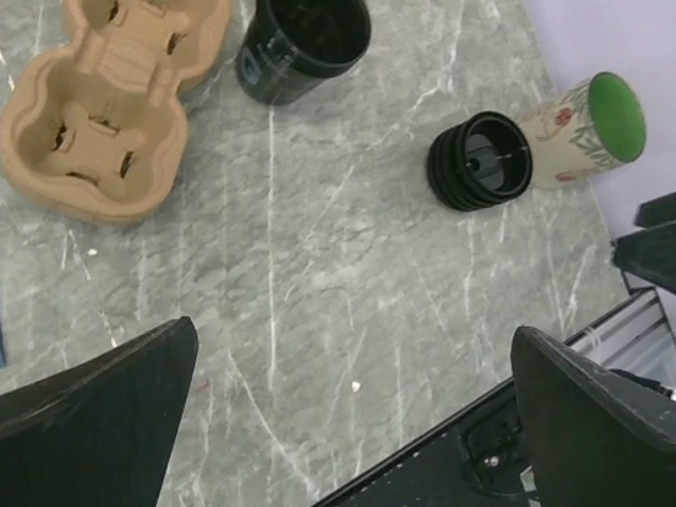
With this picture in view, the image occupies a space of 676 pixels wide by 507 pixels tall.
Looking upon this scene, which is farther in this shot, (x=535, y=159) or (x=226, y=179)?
(x=535, y=159)

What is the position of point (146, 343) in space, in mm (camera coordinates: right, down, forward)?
(-42, 20, 126)

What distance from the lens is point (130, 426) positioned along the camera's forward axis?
0.114 metres

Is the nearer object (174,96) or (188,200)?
(174,96)

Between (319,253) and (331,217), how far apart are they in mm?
37

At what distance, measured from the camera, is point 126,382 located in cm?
11.2

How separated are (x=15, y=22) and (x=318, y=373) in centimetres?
35.8

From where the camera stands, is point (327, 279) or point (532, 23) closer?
point (327, 279)

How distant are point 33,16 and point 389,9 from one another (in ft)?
1.121

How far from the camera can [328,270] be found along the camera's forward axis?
518mm

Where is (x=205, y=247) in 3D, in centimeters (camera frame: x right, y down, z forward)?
(-10.7, -0.4, 46.8)

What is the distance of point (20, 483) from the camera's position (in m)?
0.080

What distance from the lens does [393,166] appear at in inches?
22.60

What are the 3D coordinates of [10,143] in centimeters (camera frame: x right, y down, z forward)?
(-19.7, -6.6, 35.3)

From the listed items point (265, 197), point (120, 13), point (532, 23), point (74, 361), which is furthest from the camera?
point (532, 23)

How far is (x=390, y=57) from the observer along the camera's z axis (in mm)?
600

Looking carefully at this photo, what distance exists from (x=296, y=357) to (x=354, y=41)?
265 millimetres

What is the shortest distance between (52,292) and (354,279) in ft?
0.812

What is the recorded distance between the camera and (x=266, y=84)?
0.476m

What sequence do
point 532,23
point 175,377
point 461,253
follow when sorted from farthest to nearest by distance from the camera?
point 532,23 > point 461,253 > point 175,377

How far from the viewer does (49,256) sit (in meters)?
0.414

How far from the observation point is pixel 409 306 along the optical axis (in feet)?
1.812

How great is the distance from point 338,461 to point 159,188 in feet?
0.896
